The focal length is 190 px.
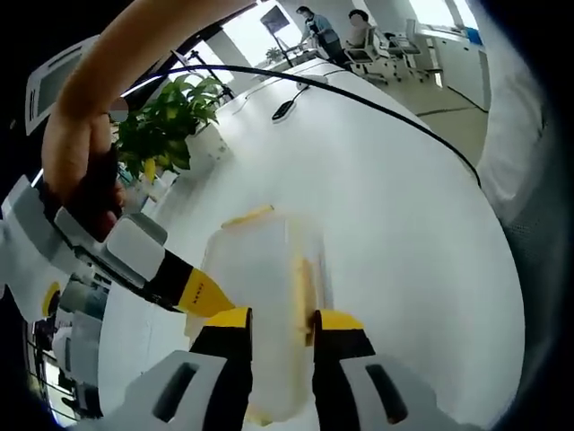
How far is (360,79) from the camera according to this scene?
0.439 meters

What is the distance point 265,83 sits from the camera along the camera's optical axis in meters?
1.155

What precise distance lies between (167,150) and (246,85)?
5465 millimetres

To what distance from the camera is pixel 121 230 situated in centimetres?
7.6

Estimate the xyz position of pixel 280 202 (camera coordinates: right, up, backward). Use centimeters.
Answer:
(-0.4, 3.1, -28.8)

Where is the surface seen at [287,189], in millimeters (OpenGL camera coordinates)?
(7, 54, -298)

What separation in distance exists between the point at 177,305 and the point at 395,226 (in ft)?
0.685

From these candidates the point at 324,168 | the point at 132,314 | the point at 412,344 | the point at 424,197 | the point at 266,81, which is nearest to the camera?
the point at 412,344

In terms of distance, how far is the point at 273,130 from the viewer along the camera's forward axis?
1.526ft

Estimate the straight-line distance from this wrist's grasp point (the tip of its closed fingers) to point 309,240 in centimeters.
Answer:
11.0

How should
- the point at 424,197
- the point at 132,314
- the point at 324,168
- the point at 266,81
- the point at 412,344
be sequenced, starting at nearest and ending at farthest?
the point at 412,344 < the point at 424,197 < the point at 324,168 < the point at 132,314 < the point at 266,81

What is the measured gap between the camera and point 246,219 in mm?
187

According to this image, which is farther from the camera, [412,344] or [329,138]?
[329,138]

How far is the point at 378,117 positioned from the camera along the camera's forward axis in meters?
0.291

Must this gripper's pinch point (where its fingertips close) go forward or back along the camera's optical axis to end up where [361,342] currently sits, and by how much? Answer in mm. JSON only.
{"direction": "back", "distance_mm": 55}

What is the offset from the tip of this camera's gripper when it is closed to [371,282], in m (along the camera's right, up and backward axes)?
(0.087, -0.006, -0.037)

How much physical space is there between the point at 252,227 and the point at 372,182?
16.1 cm

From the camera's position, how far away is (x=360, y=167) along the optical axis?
24.7cm

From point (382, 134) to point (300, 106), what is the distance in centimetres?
32.5

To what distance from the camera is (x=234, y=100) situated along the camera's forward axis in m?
1.322

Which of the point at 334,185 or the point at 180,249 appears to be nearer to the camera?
the point at 334,185

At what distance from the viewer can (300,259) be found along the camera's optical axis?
0.457ft

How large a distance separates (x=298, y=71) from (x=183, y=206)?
1.064 metres

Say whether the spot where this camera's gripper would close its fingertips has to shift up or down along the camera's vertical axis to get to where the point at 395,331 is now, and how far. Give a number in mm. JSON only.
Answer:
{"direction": "down", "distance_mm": 44}

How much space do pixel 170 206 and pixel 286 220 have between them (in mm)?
547

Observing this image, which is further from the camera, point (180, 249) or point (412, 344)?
point (180, 249)

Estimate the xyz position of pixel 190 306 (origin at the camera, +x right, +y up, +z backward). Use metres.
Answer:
(-0.060, -0.054, -0.104)
